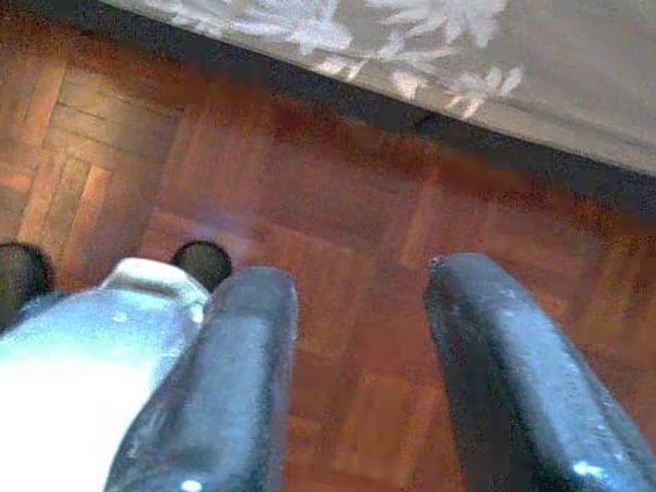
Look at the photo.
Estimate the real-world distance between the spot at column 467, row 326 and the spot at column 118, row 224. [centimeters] around 62.3cm
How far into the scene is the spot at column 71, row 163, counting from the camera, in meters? around 0.633m
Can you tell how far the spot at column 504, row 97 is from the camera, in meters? around 0.412m
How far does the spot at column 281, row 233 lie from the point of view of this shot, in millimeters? around 658mm
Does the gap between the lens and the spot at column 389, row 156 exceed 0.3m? yes
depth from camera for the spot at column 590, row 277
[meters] around 0.721m
